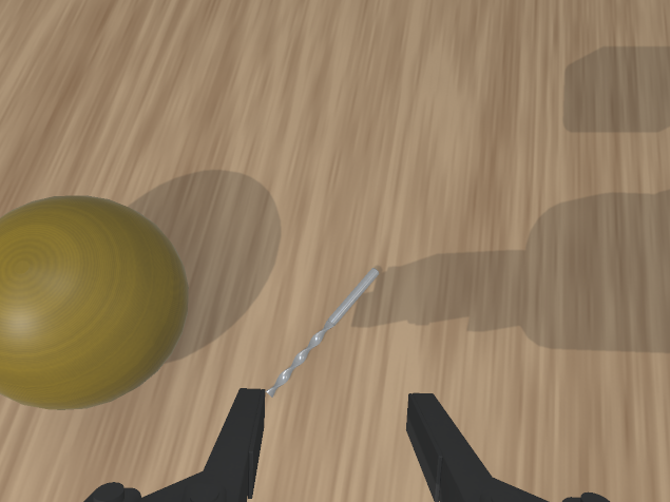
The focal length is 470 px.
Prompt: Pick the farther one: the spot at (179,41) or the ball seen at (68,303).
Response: My answer is the spot at (179,41).

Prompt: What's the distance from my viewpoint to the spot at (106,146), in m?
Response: Close to 0.204 m.

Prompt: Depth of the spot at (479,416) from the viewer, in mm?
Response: Somewhere near 175 mm.

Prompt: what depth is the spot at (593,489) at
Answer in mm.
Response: It's about 169 mm away.

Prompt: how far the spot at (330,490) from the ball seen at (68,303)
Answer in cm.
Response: Roughly 10.7 cm in a straight line.

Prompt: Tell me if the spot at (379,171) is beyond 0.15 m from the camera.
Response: Yes.

